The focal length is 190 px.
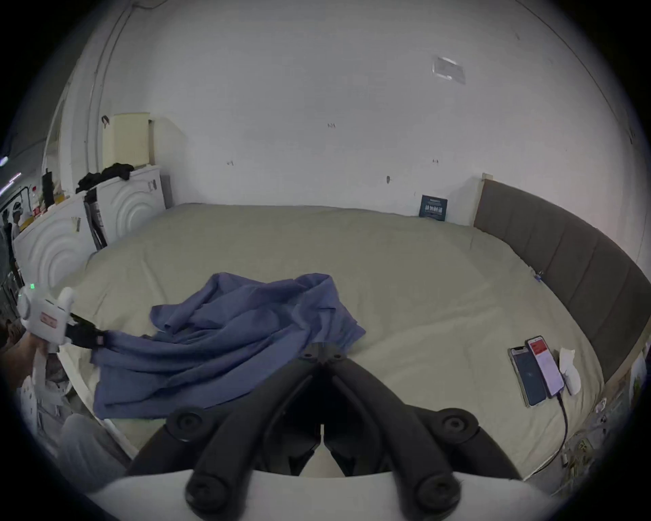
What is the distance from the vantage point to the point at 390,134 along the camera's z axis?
860 millimetres

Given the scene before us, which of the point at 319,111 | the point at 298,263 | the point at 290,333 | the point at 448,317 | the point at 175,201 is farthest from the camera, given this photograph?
the point at 175,201

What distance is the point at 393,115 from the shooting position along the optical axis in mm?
803

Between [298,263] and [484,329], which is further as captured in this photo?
[298,263]

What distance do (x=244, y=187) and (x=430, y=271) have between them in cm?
113.0

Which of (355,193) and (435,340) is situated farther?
(355,193)

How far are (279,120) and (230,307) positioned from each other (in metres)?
1.062

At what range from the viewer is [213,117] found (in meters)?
0.881

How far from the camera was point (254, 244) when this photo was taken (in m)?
0.588

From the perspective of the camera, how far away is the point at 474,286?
16.73 inches

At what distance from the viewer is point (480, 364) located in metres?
0.242

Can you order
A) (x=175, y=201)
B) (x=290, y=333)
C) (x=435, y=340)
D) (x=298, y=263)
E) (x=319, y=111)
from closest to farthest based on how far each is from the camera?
(x=290, y=333)
(x=435, y=340)
(x=298, y=263)
(x=319, y=111)
(x=175, y=201)

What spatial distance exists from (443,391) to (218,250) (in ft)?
2.152

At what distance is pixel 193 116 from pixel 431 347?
1.700 m

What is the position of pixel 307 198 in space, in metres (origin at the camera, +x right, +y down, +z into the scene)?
(-0.105, -0.369, 1.094)

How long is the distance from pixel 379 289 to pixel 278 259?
0.908 ft

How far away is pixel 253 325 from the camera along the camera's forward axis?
262 millimetres

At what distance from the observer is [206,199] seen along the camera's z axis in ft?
3.823

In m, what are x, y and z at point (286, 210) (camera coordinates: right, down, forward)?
(-0.198, -0.256, 0.945)

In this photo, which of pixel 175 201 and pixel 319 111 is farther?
pixel 175 201

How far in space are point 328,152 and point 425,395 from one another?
3.591 ft

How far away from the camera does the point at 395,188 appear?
100.5 centimetres

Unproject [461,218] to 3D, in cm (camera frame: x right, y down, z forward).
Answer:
(86.7, -27.2, 101.4)
